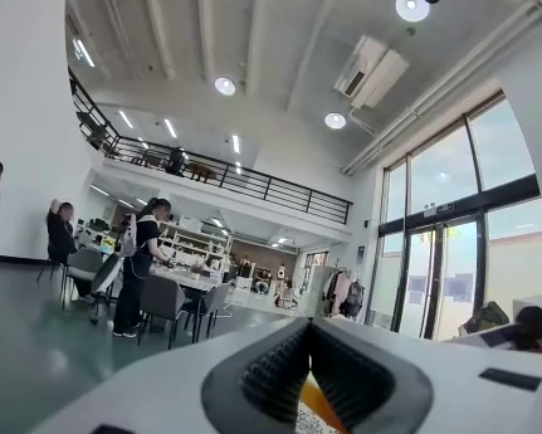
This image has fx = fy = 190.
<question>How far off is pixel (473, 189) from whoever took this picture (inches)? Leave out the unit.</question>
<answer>74.8</answer>
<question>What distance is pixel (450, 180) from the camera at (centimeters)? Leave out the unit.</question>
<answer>238.0</answer>
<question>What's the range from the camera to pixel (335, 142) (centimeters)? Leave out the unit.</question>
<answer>524.4</answer>
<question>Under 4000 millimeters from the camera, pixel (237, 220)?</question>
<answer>No.</answer>
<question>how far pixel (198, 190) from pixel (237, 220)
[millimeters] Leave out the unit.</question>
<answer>1378</answer>
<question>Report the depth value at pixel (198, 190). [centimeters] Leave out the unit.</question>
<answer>458.9</answer>
